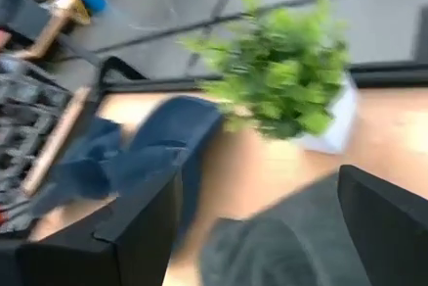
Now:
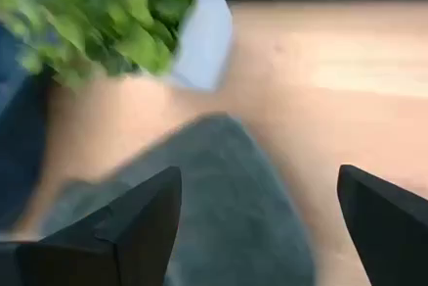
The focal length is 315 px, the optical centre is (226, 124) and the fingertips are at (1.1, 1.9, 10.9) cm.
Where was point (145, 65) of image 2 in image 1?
[309, 128]
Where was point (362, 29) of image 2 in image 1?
out of view
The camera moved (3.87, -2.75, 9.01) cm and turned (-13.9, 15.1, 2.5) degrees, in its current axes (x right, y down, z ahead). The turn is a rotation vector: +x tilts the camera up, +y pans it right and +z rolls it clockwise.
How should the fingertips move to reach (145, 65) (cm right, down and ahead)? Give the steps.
Match in image 1: (309, 128)
Lens distortion: small
Corrected for the turn = (309, 128) rotated by (13.9, -15.1, -2.5) degrees = (223, 49)
Parallax in x = 223 - 145 = 78 px
Pixels from centre = 223 - 226 = -3 px
Depth = (focal length * move right - pixels from centre * move ahead) / parallax = (315 * 3.87 - (-3) * 9.01) / 78 = (1219.05 - (-27.03)) / 78 = 1246.08 / 78 = 16.0 cm
Right of the camera = (x - centre x) * depth / focal length = (145 - 226) * 16.0 / 315 = -4.1 cm
Down from the camera = (y - centre y) * depth / focal length = (65 - 124) * 16.0 / 315 = -3.0 cm
From the fingertips = (right, down, depth) - fingertips = (-4.1, -3.0, 16.0) - (1.1, 1.9, 10.9) = (-5.2, -4.9, 5.1) cm
Between the fingers? no
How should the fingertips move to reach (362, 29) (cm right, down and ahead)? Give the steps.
Match in image 1: out of view, so can't triangulate
Depth ~ 20.7 cm
Right of the camera = (x - centre x) * depth / focal length = (362 - 226) * 20.7 / 315 = 8.9 cm
Down from the camera = (y - centre y) * depth / focal length = (29 - 124) * 20.7 / 315 = -6.2 cm
From the fingertips = (right, down, depth) - fingertips = (8.9, -6.2, 20.7) - (1.1, 1.9, 10.9) = (7.8, -8.1, 9.8) cm
Between the fingers? no
